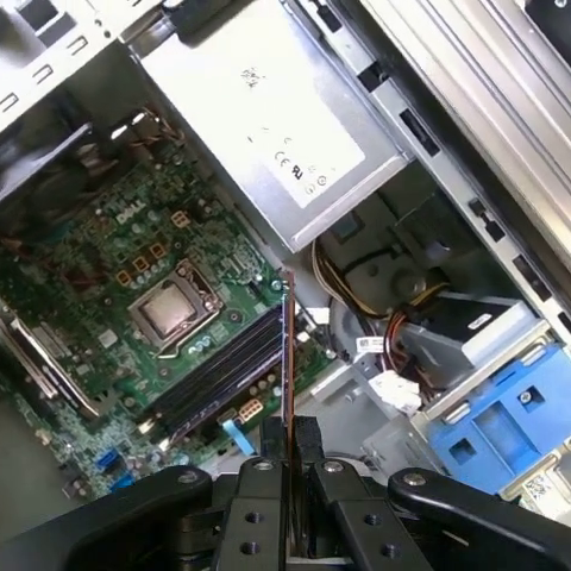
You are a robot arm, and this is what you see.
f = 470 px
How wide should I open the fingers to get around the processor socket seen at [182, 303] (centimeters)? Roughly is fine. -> Approx. 7 cm
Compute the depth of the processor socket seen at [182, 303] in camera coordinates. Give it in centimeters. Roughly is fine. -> Approx. 39 cm
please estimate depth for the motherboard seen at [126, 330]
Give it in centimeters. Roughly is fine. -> Approx. 39 cm
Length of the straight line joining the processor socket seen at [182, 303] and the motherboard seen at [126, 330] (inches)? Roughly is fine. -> Approx. 2 in
